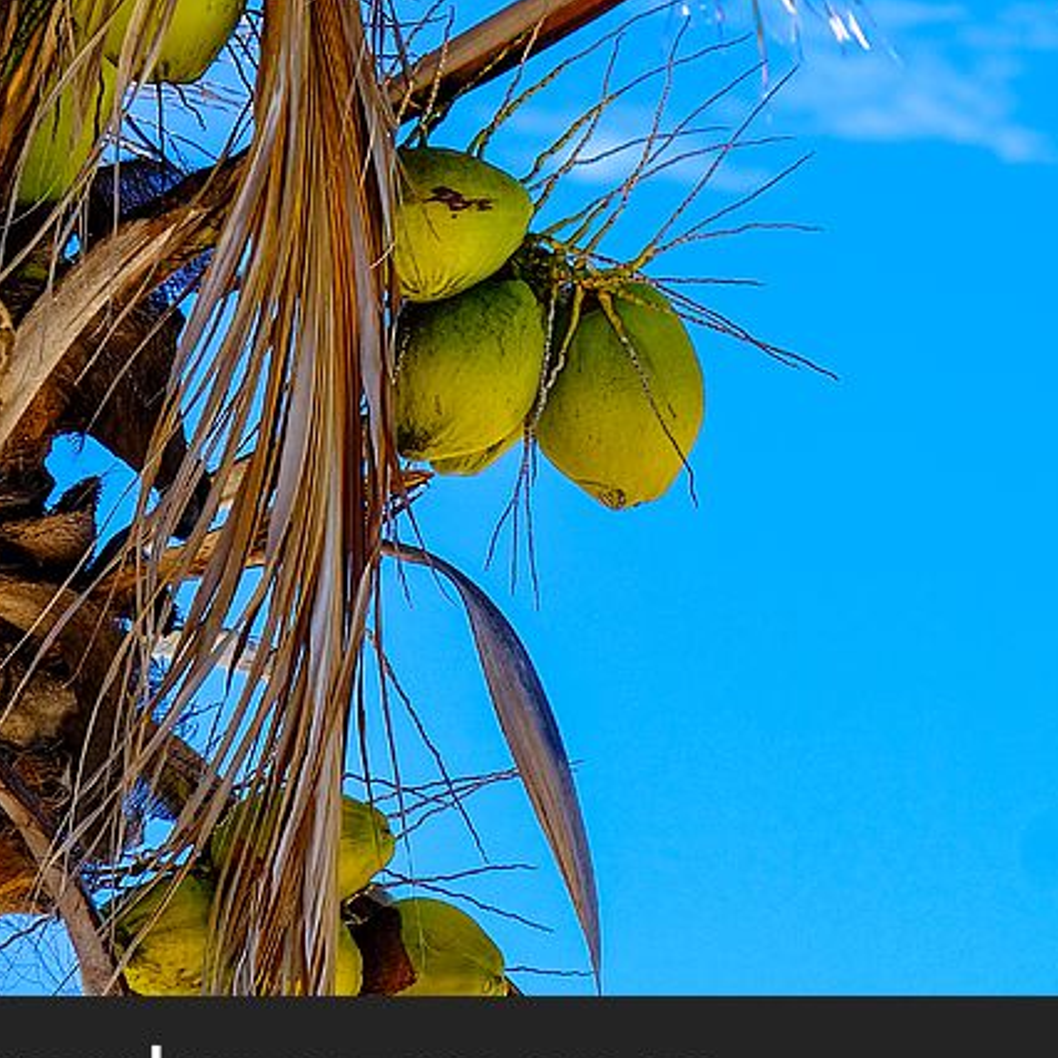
camera depth of the coconut cluster seen at (358, 947) (meters) = 3.74
the coconut cluster seen at (358, 947) distance from pixel (304, 733) (meters) = 0.59
the green coconut seen at (624, 396) ↔ pixel (43, 567) distance (meters) = 0.64
range pixel (105, 607) to pixel (48, 808) (meters) = 0.22
the green coconut seen at (624, 396) depth (from camera) (meters) = 3.68
estimated depth of pixel (105, 607) (meters) = 3.59
pixel (48, 808) distance from viewpoint (meters) = 3.60
